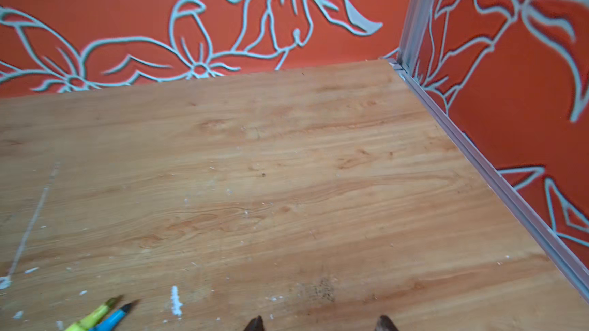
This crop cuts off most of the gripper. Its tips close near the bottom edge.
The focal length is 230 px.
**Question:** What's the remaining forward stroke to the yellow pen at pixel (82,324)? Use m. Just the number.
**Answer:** 0.067

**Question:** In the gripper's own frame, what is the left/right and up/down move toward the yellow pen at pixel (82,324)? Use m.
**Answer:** left by 0.196; down by 0.087

